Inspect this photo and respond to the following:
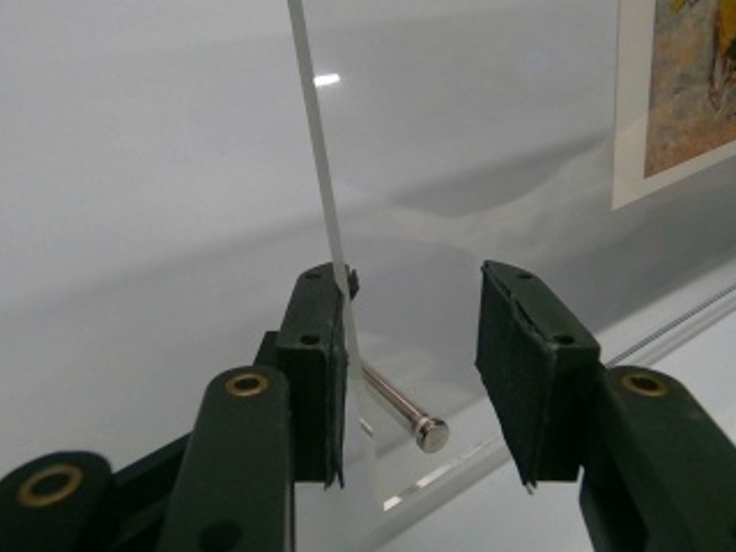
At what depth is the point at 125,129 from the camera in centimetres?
20.3

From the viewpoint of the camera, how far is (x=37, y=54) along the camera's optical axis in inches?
8.80

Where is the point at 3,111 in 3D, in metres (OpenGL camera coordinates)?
(-0.147, 0.066, -0.197)

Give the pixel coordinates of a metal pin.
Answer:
(403, 412)

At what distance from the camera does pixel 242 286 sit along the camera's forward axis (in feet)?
0.548

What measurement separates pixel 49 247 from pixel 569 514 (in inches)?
7.07

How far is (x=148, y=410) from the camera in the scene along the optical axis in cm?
13.6

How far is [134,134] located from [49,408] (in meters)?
0.118

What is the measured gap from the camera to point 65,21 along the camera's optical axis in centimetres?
24.2

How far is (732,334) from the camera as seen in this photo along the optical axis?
7.64 inches

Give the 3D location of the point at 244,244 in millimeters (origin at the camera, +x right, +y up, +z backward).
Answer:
(-44, 11, -178)

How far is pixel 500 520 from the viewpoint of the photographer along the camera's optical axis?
5.30 inches

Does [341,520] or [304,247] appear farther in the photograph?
[304,247]

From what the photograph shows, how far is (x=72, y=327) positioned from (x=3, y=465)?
41 mm

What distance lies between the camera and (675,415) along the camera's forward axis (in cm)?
6.4

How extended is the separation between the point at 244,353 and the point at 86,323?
4.8 centimetres

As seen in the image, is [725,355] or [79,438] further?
[725,355]
